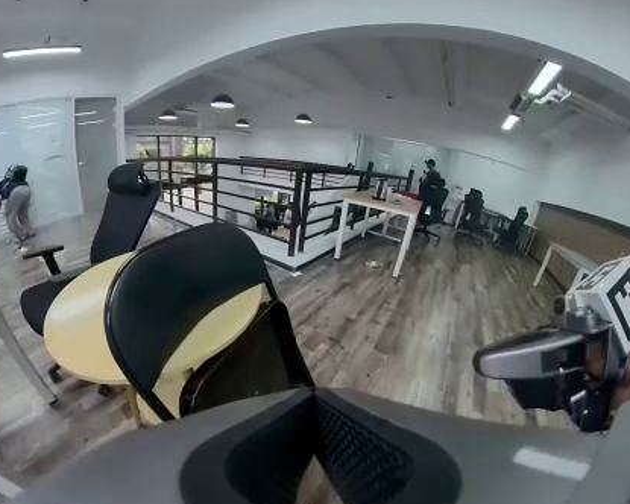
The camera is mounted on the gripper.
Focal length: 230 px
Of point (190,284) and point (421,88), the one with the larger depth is point (421,88).
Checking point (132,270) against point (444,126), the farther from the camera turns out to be point (444,126).
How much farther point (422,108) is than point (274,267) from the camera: 3.4 m.
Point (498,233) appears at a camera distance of 4.8 m.
